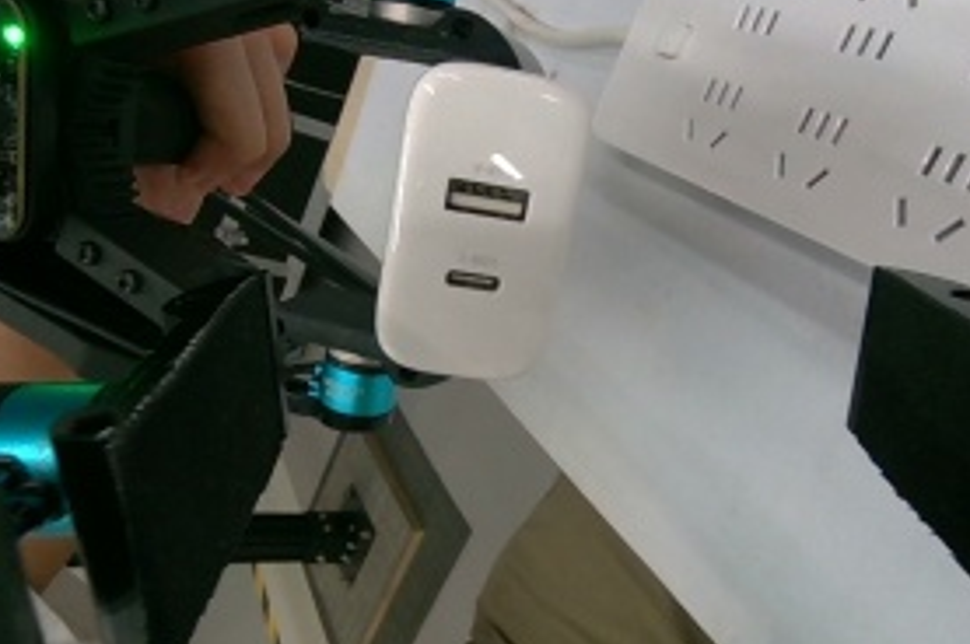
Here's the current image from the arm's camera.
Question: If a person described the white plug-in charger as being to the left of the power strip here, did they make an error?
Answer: No.

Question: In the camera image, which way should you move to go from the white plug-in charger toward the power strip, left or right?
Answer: Right.

